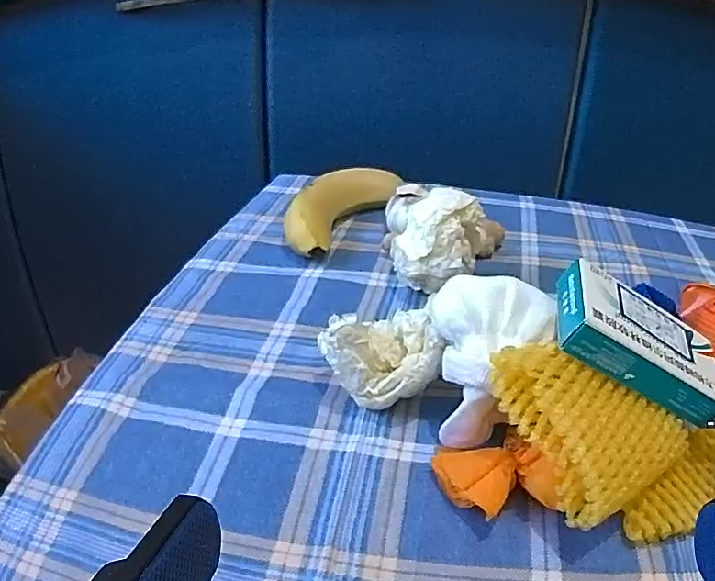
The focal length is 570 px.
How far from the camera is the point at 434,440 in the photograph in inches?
10.58

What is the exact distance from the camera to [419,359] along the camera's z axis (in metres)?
0.264

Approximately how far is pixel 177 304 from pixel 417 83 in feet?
1.342

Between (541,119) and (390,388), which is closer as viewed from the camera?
(390,388)

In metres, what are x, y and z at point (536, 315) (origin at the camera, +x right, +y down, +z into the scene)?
(0.078, 0.011, 0.239)

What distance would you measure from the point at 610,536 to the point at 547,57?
577 mm

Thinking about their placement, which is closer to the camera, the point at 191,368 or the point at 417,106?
the point at 191,368

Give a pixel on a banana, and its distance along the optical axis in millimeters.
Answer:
(334,206), 456 millimeters

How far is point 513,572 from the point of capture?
0.661 feet

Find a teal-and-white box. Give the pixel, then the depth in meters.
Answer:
[637, 343], 0.214 meters

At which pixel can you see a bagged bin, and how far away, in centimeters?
(27, 412), 73.3 centimeters

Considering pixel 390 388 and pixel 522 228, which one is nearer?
pixel 390 388

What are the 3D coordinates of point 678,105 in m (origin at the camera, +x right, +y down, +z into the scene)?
(0.417, -0.261, 0.643)

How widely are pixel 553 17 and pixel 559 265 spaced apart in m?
0.366

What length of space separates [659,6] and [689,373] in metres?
0.577

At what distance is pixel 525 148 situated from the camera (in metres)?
0.682

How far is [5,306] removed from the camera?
75.2 centimetres

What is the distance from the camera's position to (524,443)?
0.238m

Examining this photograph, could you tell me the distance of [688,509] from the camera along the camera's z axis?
0.205 m

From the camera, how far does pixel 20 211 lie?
0.685 metres
